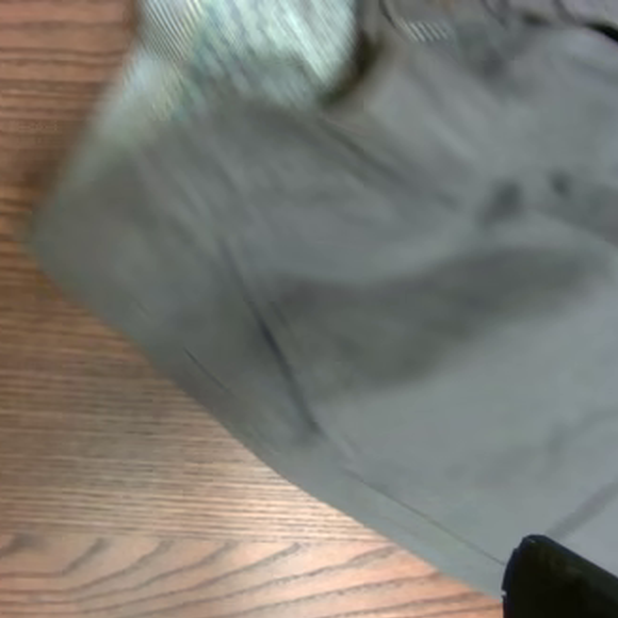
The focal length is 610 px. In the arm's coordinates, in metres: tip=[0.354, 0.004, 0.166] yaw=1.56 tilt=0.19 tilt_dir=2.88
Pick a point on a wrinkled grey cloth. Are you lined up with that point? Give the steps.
Wrinkled grey cloth: pixel (479, 279)
Spot straight below the gripper: (225, 309)
Error right in the picture ~ 0.110 m
Error up in the picture ~ 0.014 m
Picture right, in the arm's axes = (cos(yaw), sin(yaw)) = (cos(1.56), sin(1.56)) = (0.011, 1.000)
Picture up, in the arm's axes = (-sin(yaw), cos(yaw)) = (-1.000, 0.011)
Move = error right * picture right + error up * picture up = 0.110 * (0.011, 1.000) + 0.014 * (-1.000, 0.011) = (-0.013, 0.110) m
New position = tip + move = (0.354, 0.004) + (-0.013, 0.110) = (0.341, 0.114) m
Distance to move = sqrt((-0.013)**2 + 0.110**2) = 0.111 m
Lined up (within 0.02 m)? 0.111 >= 0.02, so no
